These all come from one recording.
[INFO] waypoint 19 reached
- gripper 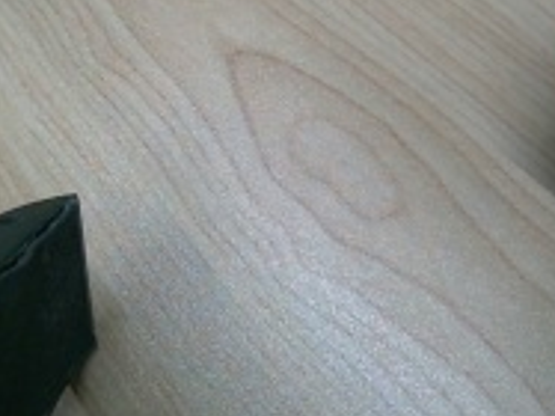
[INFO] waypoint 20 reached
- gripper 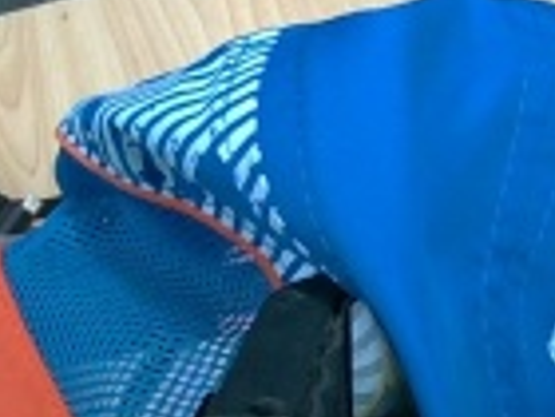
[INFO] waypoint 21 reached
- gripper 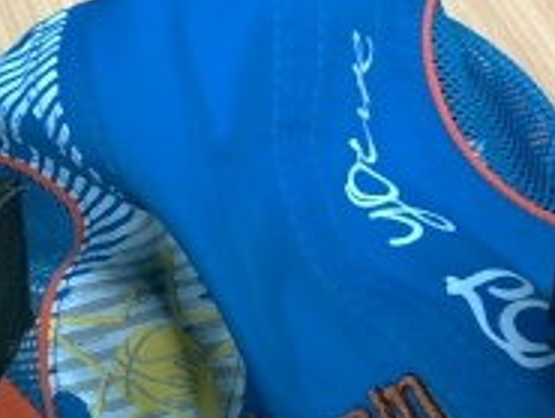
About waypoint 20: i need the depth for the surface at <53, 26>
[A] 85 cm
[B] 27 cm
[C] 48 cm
[C]
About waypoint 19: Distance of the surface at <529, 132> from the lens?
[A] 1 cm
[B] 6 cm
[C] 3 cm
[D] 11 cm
[D]
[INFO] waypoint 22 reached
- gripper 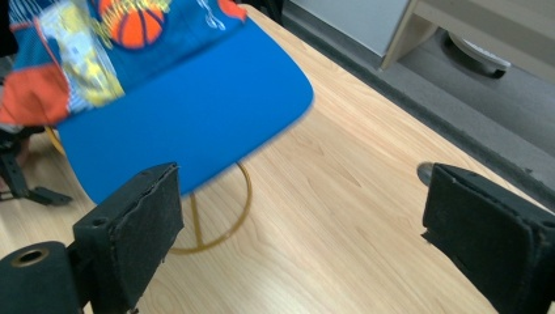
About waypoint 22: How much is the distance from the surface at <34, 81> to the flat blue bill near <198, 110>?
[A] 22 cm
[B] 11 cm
[B]
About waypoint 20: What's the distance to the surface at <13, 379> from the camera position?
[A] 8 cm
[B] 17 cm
[B]
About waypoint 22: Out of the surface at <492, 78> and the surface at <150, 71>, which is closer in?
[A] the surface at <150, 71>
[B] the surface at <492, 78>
[A]
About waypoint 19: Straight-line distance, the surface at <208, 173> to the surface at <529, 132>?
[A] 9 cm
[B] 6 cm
[B]
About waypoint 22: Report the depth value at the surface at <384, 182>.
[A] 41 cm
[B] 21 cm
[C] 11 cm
[A]
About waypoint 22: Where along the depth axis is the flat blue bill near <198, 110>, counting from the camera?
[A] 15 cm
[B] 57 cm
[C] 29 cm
[A]
